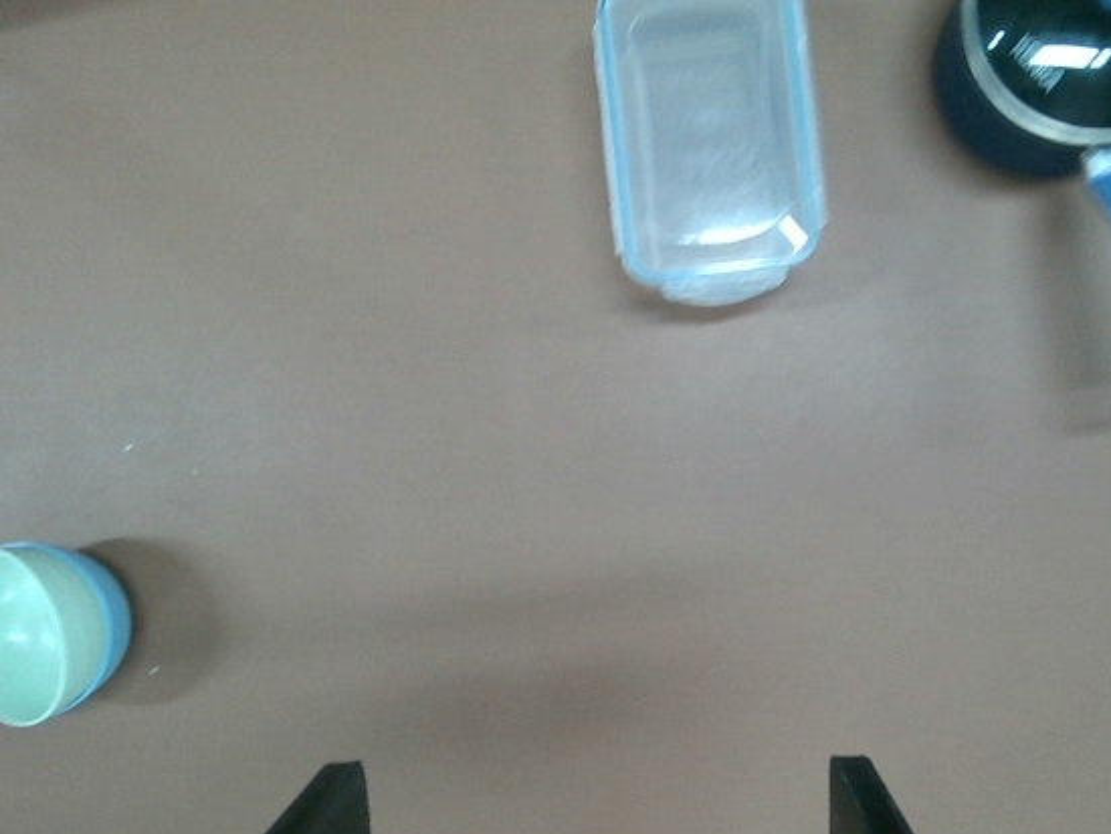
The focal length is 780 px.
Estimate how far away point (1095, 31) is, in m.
0.480
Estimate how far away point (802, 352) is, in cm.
58.6
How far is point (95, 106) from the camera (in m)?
0.610
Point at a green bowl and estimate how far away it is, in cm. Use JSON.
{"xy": [29, 633], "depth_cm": 57.4}
